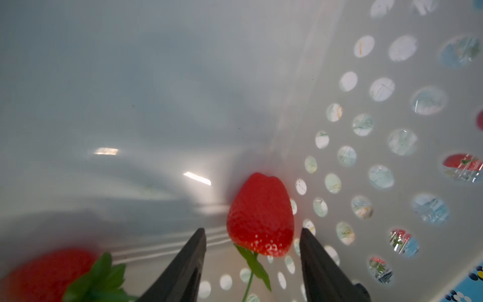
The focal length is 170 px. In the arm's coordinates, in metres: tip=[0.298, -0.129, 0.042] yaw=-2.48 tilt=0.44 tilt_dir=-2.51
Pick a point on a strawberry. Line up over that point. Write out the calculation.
Strawberry: pixel (260, 214)
Going straight down, the gripper lands at: (249, 237)
Gap right in the picture ~ 0.009 m
Gap up in the picture ~ 0.011 m
Picture right, in the arm's axes = (cos(yaw), sin(yaw)) = (cos(-2.48), sin(-2.48)) = (-0.789, -0.614)
Picture up, in the arm's axes = (-sin(yaw), cos(yaw)) = (0.614, -0.789)
Move = gap right * picture right + gap up * picture up = 0.009 * (-0.789, -0.614) + 0.011 * (0.614, -0.789) = (0.000, -0.014) m
Target = tip + move = (0.298, -0.129) + (0.000, -0.014) = (0.298, -0.143) m
Distance to move = sqrt(0.000**2 + (-0.014)**2) = 0.014 m
Lined up before the move (within 0.02 m)? 0.014 < 0.02, so yes
